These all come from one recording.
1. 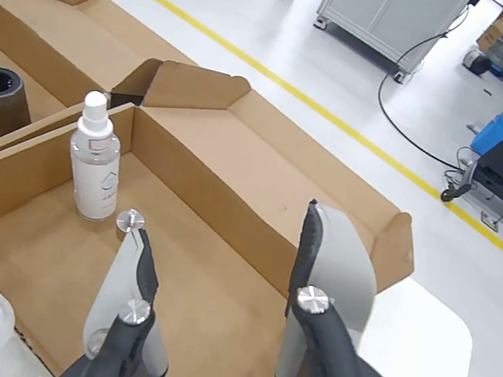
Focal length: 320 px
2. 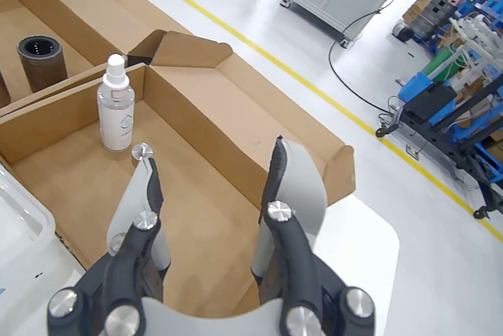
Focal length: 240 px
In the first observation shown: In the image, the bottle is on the left.
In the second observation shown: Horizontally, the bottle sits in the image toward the left.
